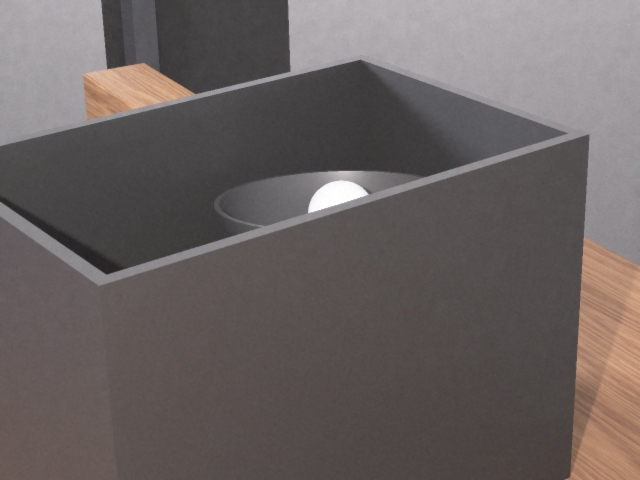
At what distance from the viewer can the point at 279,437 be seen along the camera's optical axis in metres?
0.700

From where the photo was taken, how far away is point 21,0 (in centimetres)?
452.3

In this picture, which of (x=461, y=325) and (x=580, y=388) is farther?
(x=580, y=388)

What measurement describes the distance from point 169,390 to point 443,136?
286 millimetres

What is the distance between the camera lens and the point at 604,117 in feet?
11.003

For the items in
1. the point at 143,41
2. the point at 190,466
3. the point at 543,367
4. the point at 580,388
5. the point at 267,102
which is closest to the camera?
the point at 190,466

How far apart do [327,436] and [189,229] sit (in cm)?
20.0

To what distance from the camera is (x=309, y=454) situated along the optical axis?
2.351ft

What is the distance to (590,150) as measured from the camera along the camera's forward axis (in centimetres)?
315.2

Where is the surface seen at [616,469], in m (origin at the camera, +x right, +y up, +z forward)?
(0.181, -0.140, 0.863)

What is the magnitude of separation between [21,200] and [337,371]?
8.37 inches

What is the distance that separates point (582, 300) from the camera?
1075 millimetres

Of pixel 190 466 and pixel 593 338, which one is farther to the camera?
pixel 593 338

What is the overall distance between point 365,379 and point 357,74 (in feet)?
0.841

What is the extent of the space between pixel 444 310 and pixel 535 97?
9.274ft

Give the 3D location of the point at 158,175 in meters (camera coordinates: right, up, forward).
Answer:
(-0.096, 0.038, 0.841)

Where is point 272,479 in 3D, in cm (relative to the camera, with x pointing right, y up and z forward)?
(-2.4, -12.0, 70.6)

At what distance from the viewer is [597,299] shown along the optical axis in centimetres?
107.6

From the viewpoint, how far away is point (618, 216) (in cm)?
280.7

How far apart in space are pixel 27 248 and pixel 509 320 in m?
0.270

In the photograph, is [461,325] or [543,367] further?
[543,367]

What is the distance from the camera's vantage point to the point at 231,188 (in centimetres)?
84.3

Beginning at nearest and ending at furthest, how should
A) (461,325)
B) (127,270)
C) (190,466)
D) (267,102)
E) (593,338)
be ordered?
(127,270) → (190,466) → (461,325) → (267,102) → (593,338)
